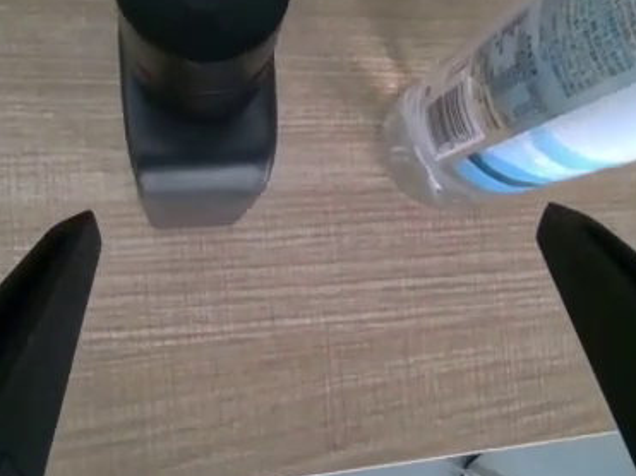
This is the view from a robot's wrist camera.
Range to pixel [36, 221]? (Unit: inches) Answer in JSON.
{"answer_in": 8.8}

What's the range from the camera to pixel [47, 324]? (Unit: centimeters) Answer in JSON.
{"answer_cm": 9.2}

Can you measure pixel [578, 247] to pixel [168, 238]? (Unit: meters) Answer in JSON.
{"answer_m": 0.165}

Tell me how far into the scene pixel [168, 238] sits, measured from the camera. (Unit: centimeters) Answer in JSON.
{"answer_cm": 23.2}

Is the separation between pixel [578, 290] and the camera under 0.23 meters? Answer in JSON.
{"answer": true}

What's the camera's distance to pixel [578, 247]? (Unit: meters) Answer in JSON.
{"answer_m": 0.112}

